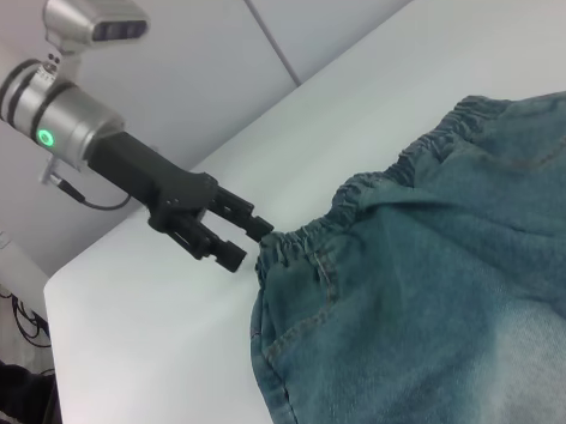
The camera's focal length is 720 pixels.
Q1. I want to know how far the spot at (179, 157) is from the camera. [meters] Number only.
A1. 0.921

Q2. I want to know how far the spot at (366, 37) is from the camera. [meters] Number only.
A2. 0.938

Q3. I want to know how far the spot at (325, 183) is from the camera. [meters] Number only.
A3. 0.675

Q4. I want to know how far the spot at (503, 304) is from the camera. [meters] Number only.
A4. 0.417

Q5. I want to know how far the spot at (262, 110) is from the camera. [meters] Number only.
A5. 0.937

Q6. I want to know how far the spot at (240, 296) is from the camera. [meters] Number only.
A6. 0.598

